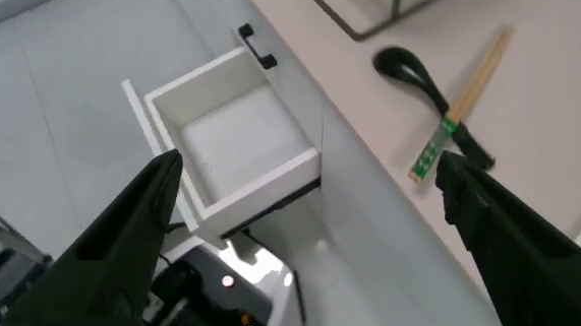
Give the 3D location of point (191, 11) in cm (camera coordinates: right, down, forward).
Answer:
(-32.2, -49.1, 107.2)

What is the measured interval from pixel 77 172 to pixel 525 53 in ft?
4.66

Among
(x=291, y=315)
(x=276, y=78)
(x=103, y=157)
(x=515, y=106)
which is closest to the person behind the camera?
(x=515, y=106)

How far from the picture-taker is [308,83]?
0.45m

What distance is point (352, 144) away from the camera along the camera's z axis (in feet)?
1.35

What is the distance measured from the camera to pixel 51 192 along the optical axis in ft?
4.12

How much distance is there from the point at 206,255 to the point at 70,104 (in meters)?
1.00

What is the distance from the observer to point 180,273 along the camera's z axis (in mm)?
856

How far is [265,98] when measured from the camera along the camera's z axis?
0.85m

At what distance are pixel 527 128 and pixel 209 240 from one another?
54.9 centimetres

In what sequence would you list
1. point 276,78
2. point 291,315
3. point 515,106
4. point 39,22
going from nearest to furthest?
point 515,106, point 276,78, point 291,315, point 39,22

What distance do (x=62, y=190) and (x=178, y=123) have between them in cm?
75.3

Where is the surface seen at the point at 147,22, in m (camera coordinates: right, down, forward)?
(-0.628, -0.612, 1.438)

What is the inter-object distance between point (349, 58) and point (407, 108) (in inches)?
3.53

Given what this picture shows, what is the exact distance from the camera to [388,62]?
14.15 inches

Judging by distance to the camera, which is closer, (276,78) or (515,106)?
(515,106)

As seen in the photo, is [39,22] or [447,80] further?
[39,22]

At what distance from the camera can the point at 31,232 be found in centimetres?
122.4

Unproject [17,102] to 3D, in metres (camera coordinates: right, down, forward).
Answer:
(-1.193, -0.268, 1.424)

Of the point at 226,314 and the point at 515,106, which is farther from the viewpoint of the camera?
the point at 226,314

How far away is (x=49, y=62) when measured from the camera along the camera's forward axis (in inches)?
57.62

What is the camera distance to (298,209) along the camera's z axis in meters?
1.09

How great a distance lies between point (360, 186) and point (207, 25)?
72.0cm
